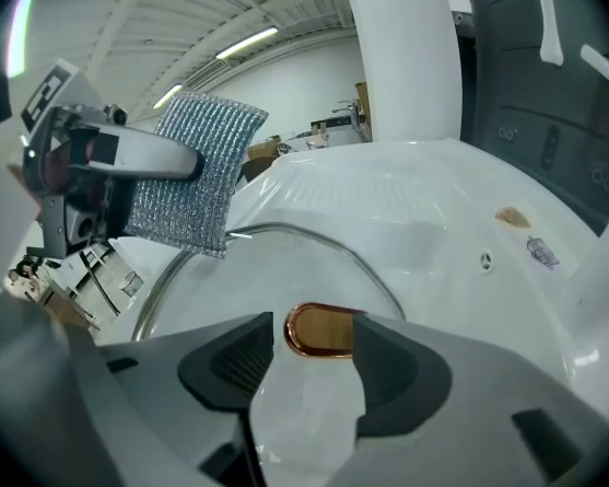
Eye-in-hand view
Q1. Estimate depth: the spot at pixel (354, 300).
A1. About 23.4 centimeters

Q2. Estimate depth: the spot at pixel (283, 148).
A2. About 74.4 centimeters

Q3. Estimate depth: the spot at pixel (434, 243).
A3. About 20.9 centimeters

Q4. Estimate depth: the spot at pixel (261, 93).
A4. About 288.0 centimeters

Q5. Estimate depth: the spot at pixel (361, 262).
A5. About 25.9 centimeters

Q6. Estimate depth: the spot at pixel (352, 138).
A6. About 62.0 centimeters

